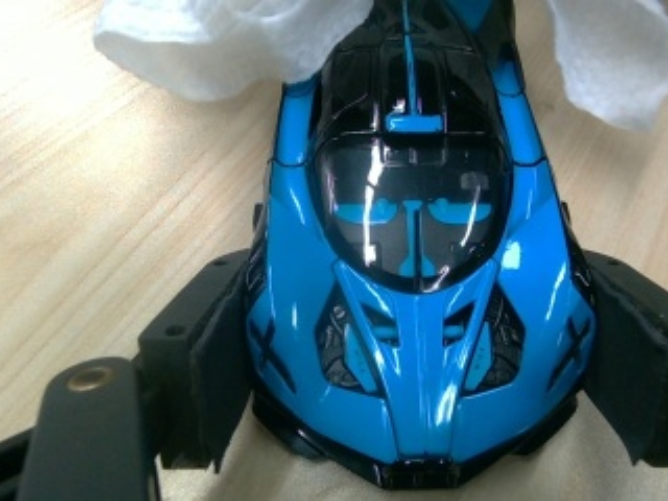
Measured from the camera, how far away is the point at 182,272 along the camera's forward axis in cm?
11.7

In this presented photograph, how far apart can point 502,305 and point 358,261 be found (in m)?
0.03

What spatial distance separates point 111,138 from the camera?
0.467 feet

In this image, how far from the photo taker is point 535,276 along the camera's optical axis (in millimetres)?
84

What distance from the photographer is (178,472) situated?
0.09 m

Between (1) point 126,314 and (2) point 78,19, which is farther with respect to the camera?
(2) point 78,19

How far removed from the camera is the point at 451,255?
8.8cm

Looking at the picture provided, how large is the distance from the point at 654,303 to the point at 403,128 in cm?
5.5

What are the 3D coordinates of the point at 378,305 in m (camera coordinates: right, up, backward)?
(0.009, -0.010, -0.085)

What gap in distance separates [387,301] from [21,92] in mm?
145

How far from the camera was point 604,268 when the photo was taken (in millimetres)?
79

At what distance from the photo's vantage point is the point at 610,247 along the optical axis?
11.4 centimetres

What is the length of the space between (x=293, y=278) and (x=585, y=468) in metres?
0.07

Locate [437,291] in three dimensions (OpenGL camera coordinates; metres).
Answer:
(0.020, -0.008, -0.085)

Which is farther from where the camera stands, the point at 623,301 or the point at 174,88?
the point at 174,88

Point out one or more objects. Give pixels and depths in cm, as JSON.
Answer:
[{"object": "wipe", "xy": [239, 40], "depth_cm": 10.7}]

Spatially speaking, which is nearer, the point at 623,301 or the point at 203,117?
the point at 623,301

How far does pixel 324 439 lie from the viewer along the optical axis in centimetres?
8.0
